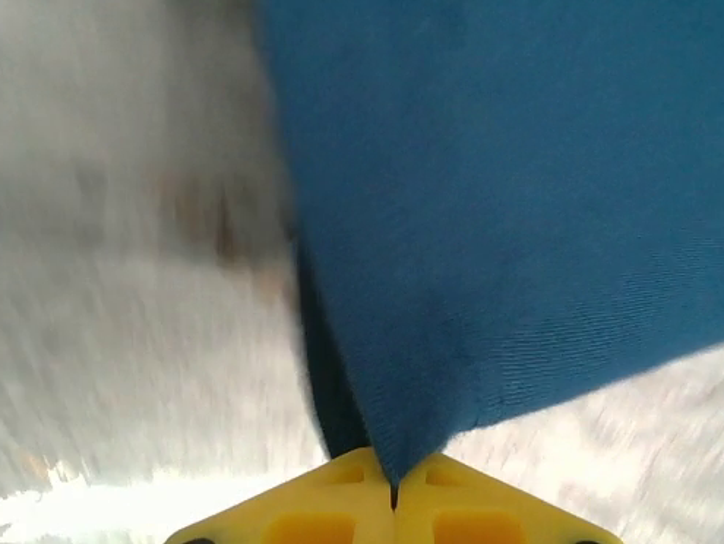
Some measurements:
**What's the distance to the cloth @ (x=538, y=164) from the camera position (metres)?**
About 0.185 m.

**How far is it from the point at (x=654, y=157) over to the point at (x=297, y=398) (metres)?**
About 0.153 m.

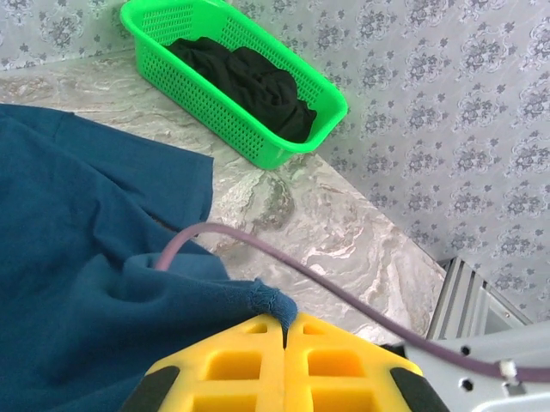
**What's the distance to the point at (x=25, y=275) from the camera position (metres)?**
About 0.332 m.

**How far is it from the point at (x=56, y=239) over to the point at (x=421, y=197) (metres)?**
About 0.617 m.

